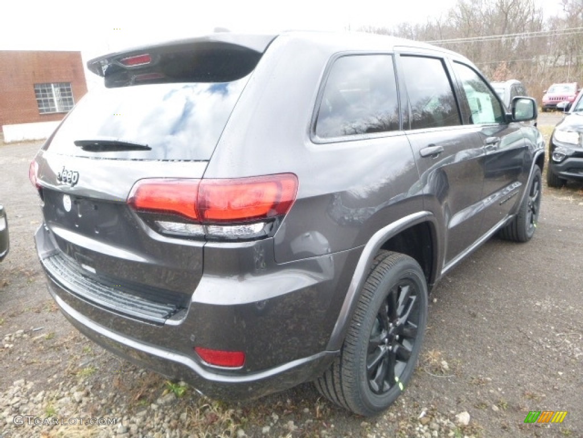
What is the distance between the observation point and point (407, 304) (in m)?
2.37

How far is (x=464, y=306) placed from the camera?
10.7ft

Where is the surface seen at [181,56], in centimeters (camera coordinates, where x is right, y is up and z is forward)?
(-47, 70, 187)

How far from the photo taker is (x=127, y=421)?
225 centimetres

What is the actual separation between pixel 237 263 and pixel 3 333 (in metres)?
2.52

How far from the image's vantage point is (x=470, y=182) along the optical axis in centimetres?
289

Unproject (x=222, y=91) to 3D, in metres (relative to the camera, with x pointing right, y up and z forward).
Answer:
(-0.27, 0.51, 1.74)

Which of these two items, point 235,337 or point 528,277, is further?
point 528,277

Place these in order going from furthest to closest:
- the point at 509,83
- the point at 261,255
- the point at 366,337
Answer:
the point at 509,83, the point at 366,337, the point at 261,255

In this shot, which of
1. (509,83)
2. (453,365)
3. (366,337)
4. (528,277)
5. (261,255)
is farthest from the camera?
(509,83)

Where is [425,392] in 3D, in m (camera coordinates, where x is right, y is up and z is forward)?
(0.73, -0.94, 2.38)

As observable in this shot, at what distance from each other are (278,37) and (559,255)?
12.2 feet

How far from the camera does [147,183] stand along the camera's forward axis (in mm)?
1618

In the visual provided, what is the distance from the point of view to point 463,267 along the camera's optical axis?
4008 mm

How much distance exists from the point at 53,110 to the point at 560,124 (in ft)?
93.6

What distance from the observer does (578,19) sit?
33.6 meters

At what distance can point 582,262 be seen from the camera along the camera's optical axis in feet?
13.2

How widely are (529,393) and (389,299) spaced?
947mm

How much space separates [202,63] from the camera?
183 centimetres

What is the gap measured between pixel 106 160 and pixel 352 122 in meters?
1.10

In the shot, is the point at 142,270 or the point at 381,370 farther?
the point at 381,370

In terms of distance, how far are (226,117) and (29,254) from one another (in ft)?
13.0

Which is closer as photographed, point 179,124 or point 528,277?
point 179,124
